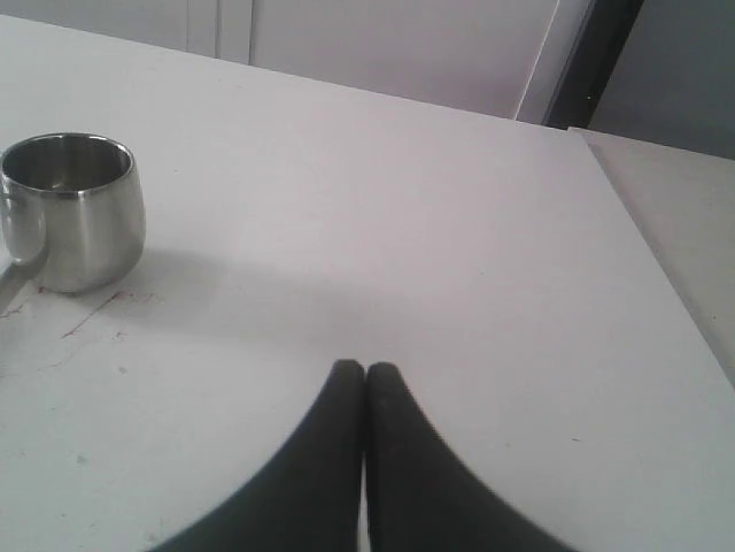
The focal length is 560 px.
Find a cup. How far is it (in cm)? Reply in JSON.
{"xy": [72, 215], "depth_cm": 31.9}
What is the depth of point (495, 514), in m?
0.06
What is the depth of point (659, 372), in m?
0.40
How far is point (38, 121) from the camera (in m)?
0.54
